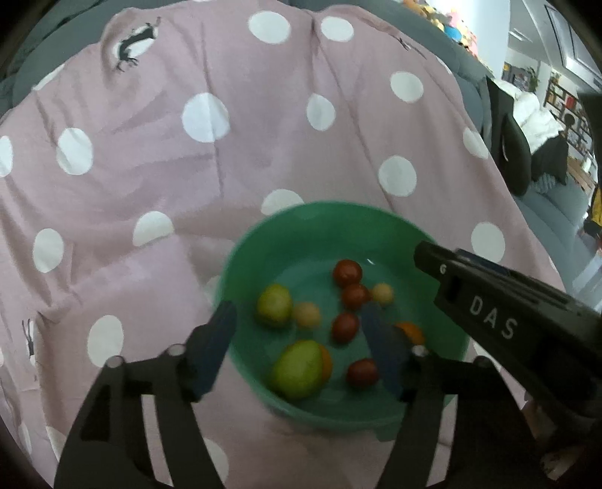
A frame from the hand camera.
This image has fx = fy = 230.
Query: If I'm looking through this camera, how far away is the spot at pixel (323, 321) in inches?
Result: Its depth is about 8.9 inches.
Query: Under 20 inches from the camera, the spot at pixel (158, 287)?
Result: yep
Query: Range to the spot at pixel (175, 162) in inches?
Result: About 10.5 inches.
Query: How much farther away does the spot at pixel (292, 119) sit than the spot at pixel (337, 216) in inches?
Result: Depth difference is 3.6 inches.
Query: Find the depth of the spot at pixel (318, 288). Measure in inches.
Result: 9.8 inches or so.
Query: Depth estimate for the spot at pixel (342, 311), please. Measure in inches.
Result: Its depth is about 9.2 inches.
